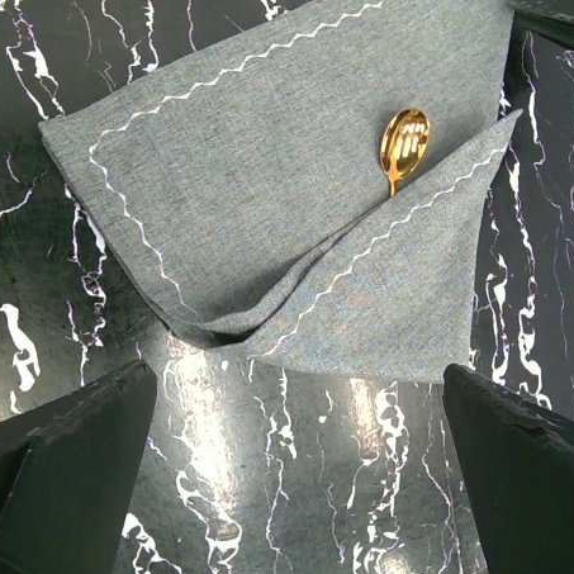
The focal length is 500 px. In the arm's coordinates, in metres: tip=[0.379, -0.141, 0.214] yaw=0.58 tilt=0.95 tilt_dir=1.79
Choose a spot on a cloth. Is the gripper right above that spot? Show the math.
Cloth: pixel (226, 174)
Where the gripper would land: (169, 335)
Error right in the image ≈ 0.034 m
Error up in the image ≈ 0.110 m
Image right, in the arm's axes = (cos(yaw), sin(yaw)) = (cos(0.58), sin(0.58)) = (0.836, 0.548)
Image up, in the arm's axes = (-sin(yaw), cos(yaw)) = (-0.548, 0.836)
Move = error right * image right + error up * image up = 0.034 * (0.836, 0.548) + 0.110 * (-0.548, 0.836) = (-0.032, 0.111) m
New position = tip + move = (0.379, -0.141) + (-0.032, 0.111) = (0.347, -0.030) m
Distance to move = sqrt((-0.032)^2 + 0.111^2) = 0.116 m
Lined up (within 0.02 m)? 0.116 >= 0.02, so no
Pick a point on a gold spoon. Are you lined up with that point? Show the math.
Gold spoon: pixel (406, 133)
Where the gripper would land: (169, 335)
Error right in the image ≈ 0.171 m
Error up in the image ≈ 0.157 m
Image right, in the arm's axes = (cos(yaw), sin(yaw)) = (cos(0.58), sin(0.58)) = (0.836, 0.548)
Image up, in the arm's axes = (-sin(yaw), cos(yaw)) = (-0.548, 0.836)
Move = error right * image right + error up * image up = 0.171 * (0.836, 0.548) + 0.157 * (-0.548, 0.836) = (0.057, 0.225) m
New position = tip + move = (0.379, -0.141) + (0.057, 0.225) = (0.436, 0.084) m
Distance to move = sqrt(0.057^2 + 0.225^2) = 0.232 m
Lined up (within 0.02 m)? 0.232 >= 0.02, so no
